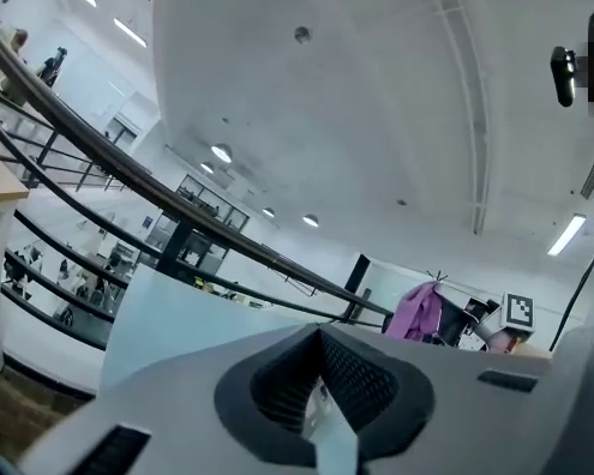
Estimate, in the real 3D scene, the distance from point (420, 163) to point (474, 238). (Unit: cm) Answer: I get 233.5 cm.
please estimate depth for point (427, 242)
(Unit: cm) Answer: I'd say 382.3 cm.
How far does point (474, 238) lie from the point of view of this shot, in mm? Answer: It's 2944 mm away.
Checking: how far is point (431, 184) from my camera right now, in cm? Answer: I'd say 269.3 cm.
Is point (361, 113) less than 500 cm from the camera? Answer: Yes
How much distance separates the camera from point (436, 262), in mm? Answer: Somewhere near 3646 mm.
